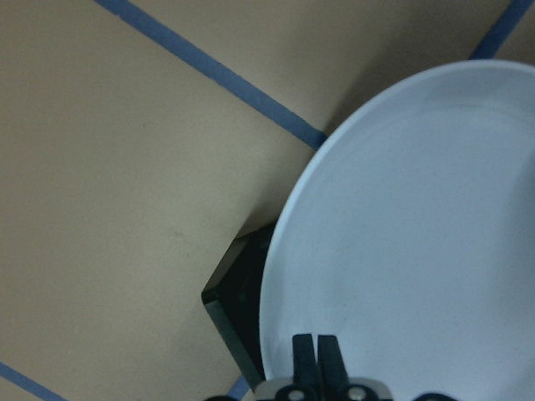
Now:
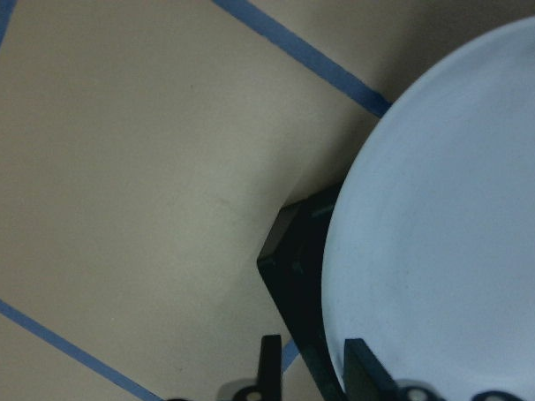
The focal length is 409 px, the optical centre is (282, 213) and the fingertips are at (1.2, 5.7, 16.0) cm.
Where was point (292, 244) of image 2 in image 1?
[237, 276]
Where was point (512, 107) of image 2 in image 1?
[434, 147]
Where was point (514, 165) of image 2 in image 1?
[441, 199]
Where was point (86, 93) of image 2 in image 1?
[39, 132]
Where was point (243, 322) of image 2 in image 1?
[200, 351]
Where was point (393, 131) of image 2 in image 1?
[325, 170]
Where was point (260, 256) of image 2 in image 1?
[205, 289]
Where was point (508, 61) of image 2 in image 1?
[423, 104]
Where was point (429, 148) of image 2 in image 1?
[361, 185]
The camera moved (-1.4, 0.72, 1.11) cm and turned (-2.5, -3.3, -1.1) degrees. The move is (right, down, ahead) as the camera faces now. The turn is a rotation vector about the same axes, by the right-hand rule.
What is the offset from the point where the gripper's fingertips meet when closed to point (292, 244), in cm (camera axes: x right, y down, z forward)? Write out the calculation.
Match in image 1: (237, 276)
Lens distortion: small
With the camera's turn undone = (237, 276) rotated by (2.5, 3.3, 1.1) degrees = (260, 257)
Shift in x = 260 − 292 = -32 px
Pixels from centre = 260 − 282 = -22 px
Depth = (focal length × move right − pixels from centre × move ahead) ÷ shift = (409 × (-1.4) − (-22) × 1.11) ÷ (-32) = (-572.6 − (-24.42)) ÷ (-32) = -548.18 ÷ (-32) = 17.1 cm
Right of the camera = (x − centre x) × depth ÷ focal length = (292 − 282) × 17.1 ÷ 409 = 0.4 cm
Down from the camera = (y − centre y) × depth ÷ focal length = (244 − 213) × 17.1 ÷ 409 = 1.3 cm
From the fingertips = (right, down, depth) − fingertips = (0.4, 1.3, 17.1) − (1.2, 5.7, 16.0) = (-0.8, -4.4, 1.1) cm
Is that point where the fingertips would close? no
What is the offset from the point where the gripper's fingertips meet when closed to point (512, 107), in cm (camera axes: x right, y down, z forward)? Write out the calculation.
Match in image 1: (434, 147)
Lens distortion: small
With the camera's turn undone = (434, 147) rotated by (2.5, 3.3, 1.1) degrees = (464, 130)
Shift in x = 464 − 512 = -48 px
Pixels from centre = 464 − 282 = 182 px
Depth = (focal length × move right − pixels from centre × move ahead) ÷ shift = (409 × (-1.4) − 182 × 1.11) ÷ (-48) = (-572.6 − 202.02) ÷ (-48) = -774.62 ÷ (-48) = 16.1 cm
Right of the camera = (x − centre x) × depth ÷ focal length = (512 − 282) × 16.1 ÷ 409 = 9.1 cm
Down from the camera = (y − centre y) × depth ÷ focal length = (107 − 213) × 16.1 ÷ 409 = -4.2 cm
From the fingertips = (right, down, depth) − fingertips = (9.1, -4.2, 16.1) − (1.2, 5.7, 16.0) = (7.9, -9.9, 0.1) cm
Is that point where the fingertips would close? no
